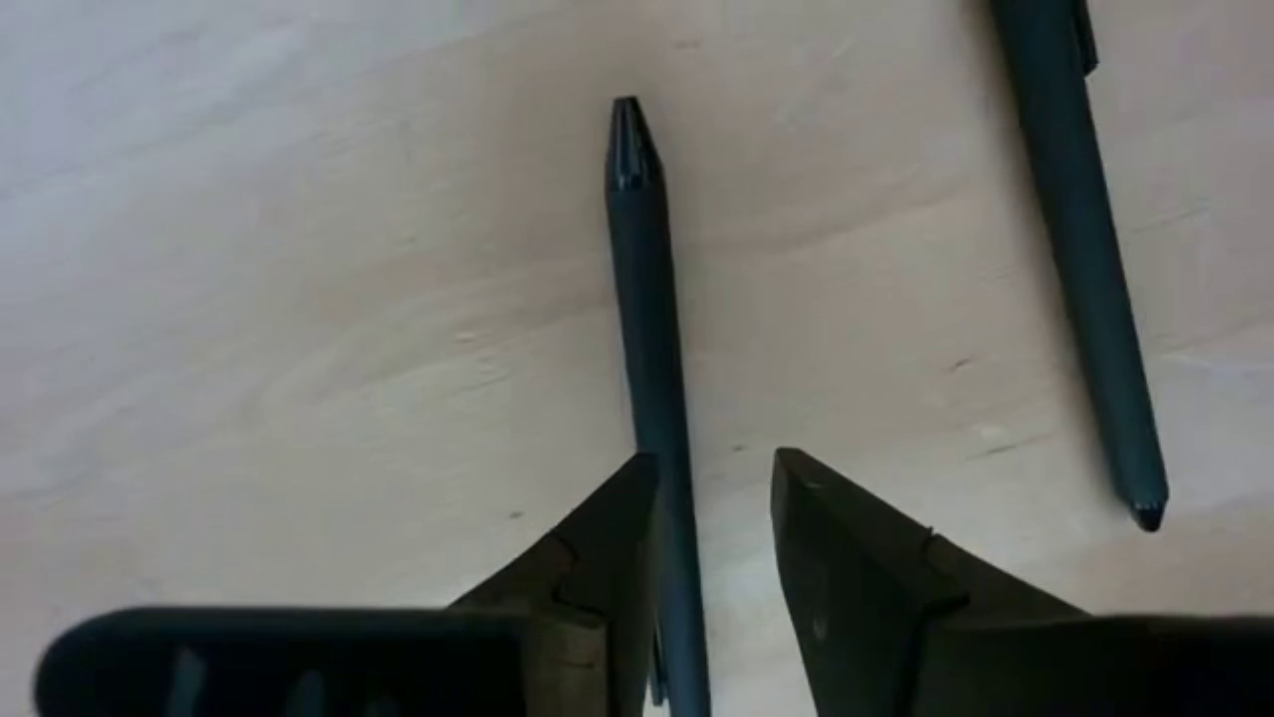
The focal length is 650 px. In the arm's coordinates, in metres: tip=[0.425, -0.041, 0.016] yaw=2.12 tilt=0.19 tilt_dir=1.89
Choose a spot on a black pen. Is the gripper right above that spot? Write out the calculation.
Black pen: pixel (634, 168)
Spot straight below the gripper: (681, 433)
Gap right in the picture: about -0.009 m
Gap up in the picture: about 0.049 m
Picture right, in the arm's axes = (cos(yaw), sin(yaw)) = (cos(2.12), sin(2.12)) = (-0.522, 0.853)
Picture up, in the arm's axes = (-sin(yaw), cos(yaw)) = (-0.853, -0.522)
Move = gap right * picture right + gap up * picture up = -0.009 * (-0.522, 0.853) + 0.049 * (-0.853, -0.522) = (-0.037, -0.033) m
Goal = tip + move = (0.425, -0.041) + (-0.037, -0.033) = (0.388, -0.074) m
Length of the move = sqrt((-0.037)^2 + (-0.033)^2) = 0.050 m
Lined up (within 0.02 m)? 0.050 >= 0.02, so no
